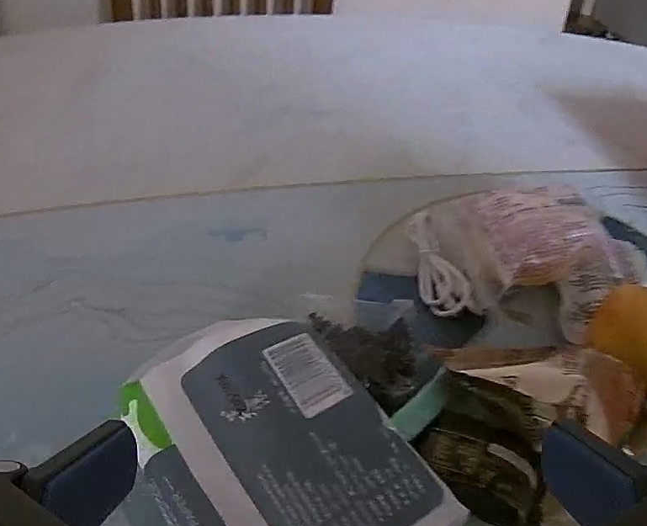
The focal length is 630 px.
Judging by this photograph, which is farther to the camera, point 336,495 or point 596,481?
point 336,495

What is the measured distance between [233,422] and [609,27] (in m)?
3.312

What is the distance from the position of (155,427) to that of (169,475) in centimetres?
1.9

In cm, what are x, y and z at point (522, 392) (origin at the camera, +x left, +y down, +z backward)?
(-7.8, 5.1, -23.6)

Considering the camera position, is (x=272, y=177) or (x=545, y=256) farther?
(x=272, y=177)

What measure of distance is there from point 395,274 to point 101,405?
18.0 cm

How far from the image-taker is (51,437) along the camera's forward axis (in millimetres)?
265

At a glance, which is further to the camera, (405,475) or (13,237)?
(13,237)

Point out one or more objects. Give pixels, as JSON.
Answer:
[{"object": "bagged white cable", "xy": [443, 261]}]

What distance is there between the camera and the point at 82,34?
0.593 metres

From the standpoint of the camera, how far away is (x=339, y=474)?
0.644 ft

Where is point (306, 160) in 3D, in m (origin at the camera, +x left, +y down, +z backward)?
(0.012, -0.073, -0.446)

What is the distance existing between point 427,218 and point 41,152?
0.284m

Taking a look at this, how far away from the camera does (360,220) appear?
0.400 metres

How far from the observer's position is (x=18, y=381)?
0.933 ft

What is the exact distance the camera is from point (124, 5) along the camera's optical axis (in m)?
1.055

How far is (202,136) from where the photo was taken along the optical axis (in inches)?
18.07

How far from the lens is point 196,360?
0.222 meters
